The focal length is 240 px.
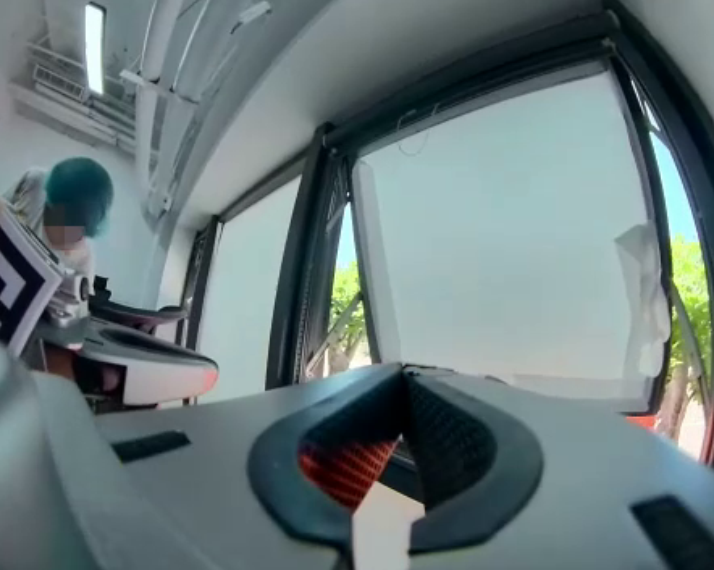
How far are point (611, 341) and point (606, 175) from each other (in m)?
0.357

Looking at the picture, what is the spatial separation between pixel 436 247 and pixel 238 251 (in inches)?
53.40

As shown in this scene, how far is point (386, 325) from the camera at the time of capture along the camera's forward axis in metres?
0.803

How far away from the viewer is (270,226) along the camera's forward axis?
121.3 centimetres

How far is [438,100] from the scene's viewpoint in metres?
0.435

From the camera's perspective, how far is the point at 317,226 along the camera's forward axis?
698mm

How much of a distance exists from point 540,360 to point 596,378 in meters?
0.140

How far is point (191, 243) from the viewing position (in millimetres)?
2578

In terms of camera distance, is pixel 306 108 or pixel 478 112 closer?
pixel 478 112

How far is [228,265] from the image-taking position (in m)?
1.668

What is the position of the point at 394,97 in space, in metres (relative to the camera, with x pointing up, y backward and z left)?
(0.474, -0.505, -0.082)

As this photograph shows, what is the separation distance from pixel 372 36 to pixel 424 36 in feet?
0.414

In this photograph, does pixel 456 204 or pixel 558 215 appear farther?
pixel 456 204

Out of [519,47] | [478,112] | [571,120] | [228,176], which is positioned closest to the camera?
[519,47]

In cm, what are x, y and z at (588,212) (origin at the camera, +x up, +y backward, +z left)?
(13.3, -34.7, -46.8)

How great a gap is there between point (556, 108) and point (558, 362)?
58.7 cm

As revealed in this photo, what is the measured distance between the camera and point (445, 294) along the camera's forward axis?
0.636 metres

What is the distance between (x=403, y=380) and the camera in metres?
0.106

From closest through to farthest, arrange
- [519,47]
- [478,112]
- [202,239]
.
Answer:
[519,47], [478,112], [202,239]

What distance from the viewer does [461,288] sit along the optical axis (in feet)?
1.959

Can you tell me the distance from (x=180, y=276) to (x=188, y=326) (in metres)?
0.955

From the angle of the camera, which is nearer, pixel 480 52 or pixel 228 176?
pixel 480 52

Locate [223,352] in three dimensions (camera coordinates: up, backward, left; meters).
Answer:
(-0.472, -1.616, 0.902)
